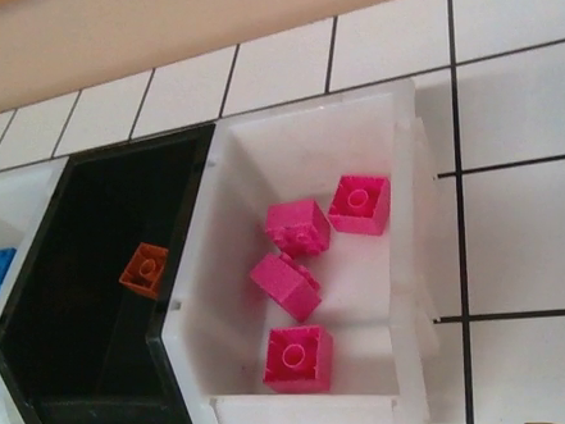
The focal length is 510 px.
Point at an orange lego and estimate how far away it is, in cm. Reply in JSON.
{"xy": [142, 274], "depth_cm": 34.3}
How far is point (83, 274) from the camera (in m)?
0.338
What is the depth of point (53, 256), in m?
0.317
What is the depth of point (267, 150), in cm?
31.0
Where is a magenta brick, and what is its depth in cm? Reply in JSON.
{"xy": [299, 229], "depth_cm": 30.6}
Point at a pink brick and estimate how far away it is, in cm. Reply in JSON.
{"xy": [359, 210], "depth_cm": 30.9}
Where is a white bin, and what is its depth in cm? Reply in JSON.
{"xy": [291, 153], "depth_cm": 31.1}
